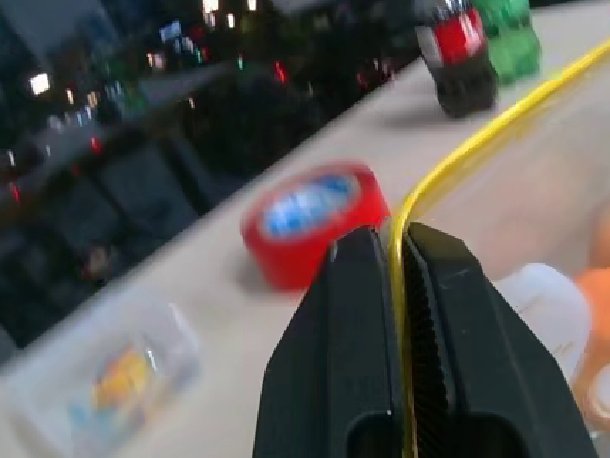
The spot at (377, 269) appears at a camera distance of 3 inches.
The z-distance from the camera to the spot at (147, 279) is 20 inches.
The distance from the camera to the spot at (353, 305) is 3 inches.
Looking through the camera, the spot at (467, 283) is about 3 inches away.
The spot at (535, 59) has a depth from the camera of 20 inches.
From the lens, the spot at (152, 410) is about 13 inches away.
